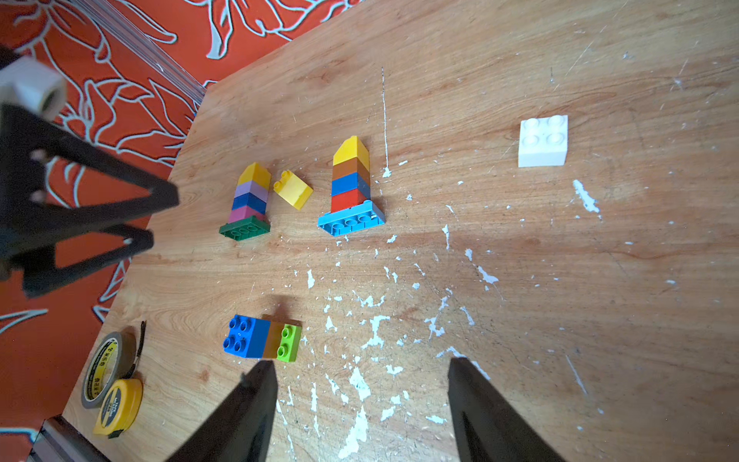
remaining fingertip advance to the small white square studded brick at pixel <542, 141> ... 151mm
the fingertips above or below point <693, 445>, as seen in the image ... above
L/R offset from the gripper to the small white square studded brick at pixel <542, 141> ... 143mm to the right
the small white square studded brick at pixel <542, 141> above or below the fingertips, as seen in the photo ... above
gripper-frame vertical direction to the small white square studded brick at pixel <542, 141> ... up
